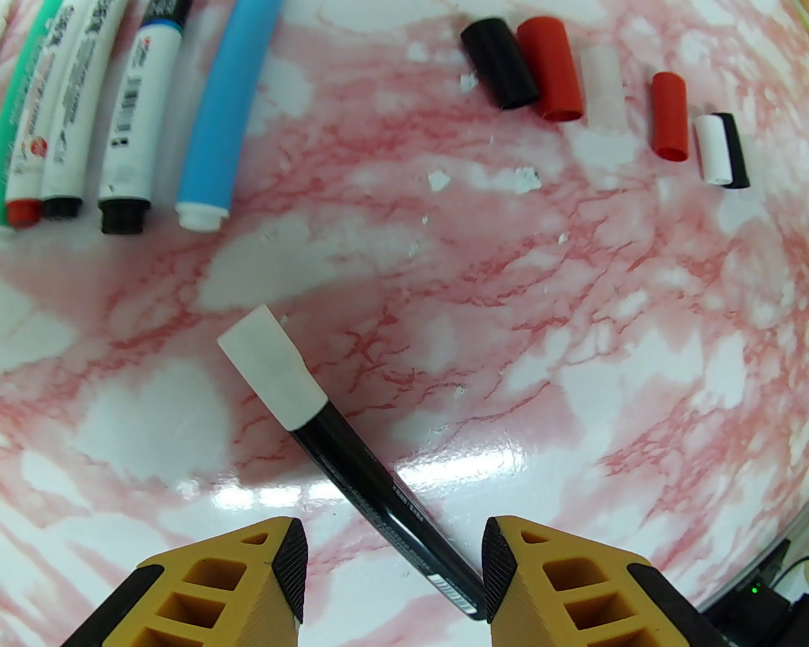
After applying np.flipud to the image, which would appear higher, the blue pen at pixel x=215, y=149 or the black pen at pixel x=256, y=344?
the black pen
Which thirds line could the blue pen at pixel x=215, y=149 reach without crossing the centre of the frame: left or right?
left
